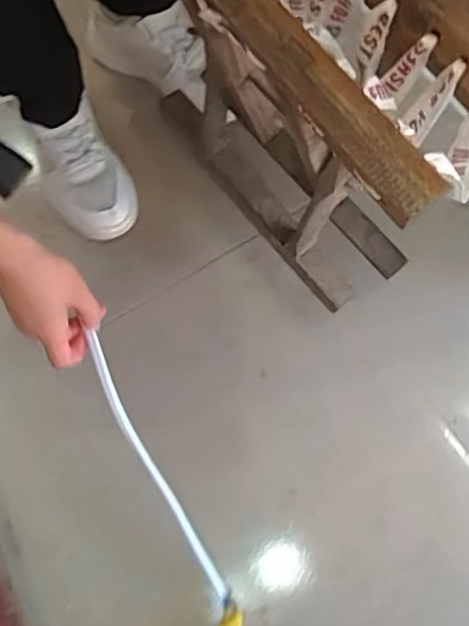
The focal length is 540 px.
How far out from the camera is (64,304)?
472 mm

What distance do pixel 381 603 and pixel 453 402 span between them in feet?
0.742

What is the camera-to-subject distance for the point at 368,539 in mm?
547

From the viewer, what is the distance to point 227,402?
62.6 cm

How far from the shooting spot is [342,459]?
0.585 m

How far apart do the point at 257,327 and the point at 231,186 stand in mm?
166

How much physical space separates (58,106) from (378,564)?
59.3 centimetres

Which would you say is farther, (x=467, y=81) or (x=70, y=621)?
(x=70, y=621)

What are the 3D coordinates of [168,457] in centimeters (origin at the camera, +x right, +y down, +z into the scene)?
(-7.4, 16.1, 59.3)

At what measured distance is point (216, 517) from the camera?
0.566 m

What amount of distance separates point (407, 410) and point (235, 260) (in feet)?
0.876

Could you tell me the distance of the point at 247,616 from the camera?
0.522 metres

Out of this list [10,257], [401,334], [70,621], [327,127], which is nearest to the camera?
[327,127]

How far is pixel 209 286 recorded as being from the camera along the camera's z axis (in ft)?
2.205

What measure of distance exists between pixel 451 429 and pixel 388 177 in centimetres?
42.0

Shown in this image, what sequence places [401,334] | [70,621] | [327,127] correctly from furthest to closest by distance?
[401,334] → [70,621] → [327,127]

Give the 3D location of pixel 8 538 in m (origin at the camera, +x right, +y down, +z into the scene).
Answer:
(-0.240, 0.238, 0.553)

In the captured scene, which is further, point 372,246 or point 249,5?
point 372,246

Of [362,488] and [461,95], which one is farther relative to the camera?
[362,488]

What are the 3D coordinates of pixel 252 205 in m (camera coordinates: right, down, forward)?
(0.018, -0.110, 0.579)

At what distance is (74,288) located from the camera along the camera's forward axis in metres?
0.475

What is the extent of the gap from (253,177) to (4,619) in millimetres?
511

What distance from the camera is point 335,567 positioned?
54.1 centimetres
